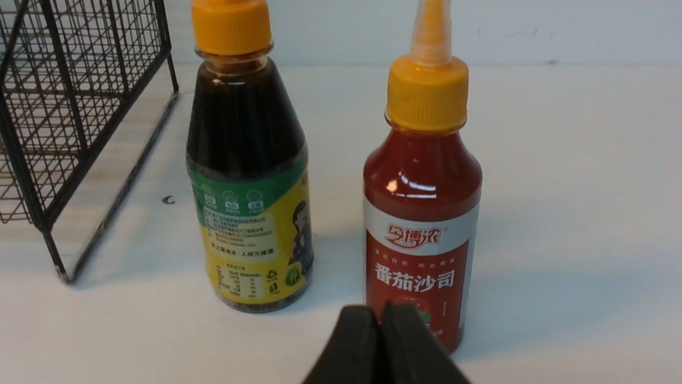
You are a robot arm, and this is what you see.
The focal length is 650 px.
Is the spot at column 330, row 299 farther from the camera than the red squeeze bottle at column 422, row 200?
yes
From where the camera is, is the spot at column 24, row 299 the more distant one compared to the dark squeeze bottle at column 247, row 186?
yes
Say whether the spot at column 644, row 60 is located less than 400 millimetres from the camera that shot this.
no
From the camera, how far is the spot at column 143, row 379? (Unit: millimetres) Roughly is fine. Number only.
311
